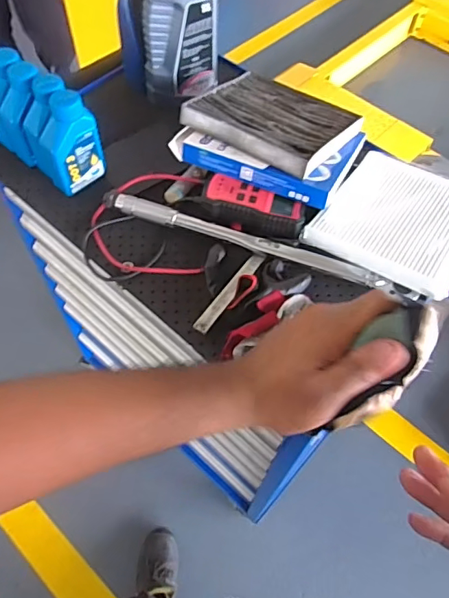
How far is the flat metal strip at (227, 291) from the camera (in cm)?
63.6
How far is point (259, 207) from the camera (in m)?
0.672
